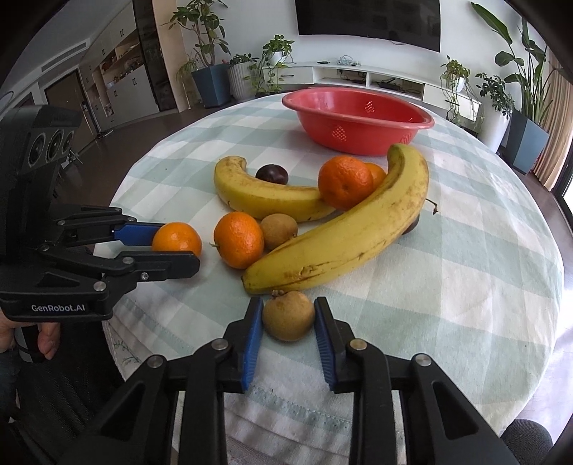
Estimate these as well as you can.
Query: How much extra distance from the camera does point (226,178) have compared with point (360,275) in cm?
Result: 3.6 centimeters
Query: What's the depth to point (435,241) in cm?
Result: 15.2 centimeters
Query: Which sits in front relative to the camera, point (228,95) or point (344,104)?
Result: point (344,104)
